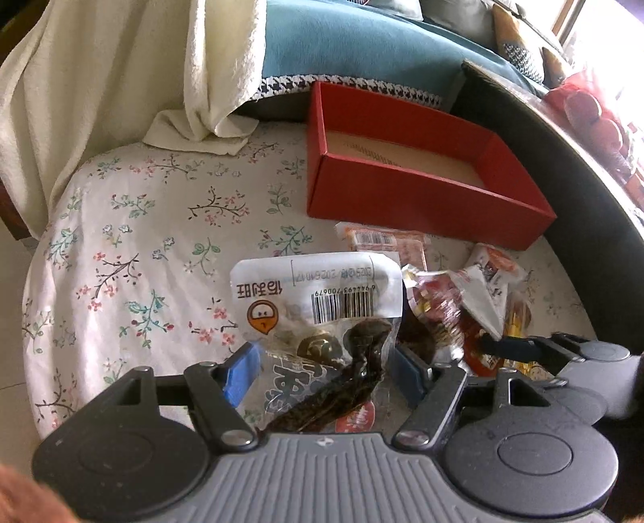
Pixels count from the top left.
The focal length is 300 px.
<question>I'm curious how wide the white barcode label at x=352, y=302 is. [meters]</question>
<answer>0.012 m</answer>
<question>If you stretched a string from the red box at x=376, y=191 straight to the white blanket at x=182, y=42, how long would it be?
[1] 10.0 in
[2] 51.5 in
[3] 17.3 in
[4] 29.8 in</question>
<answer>1</answer>
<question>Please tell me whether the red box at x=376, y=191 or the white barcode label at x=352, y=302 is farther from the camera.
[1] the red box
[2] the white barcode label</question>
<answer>1</answer>
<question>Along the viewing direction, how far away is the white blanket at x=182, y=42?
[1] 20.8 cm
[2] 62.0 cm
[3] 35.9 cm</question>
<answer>1</answer>
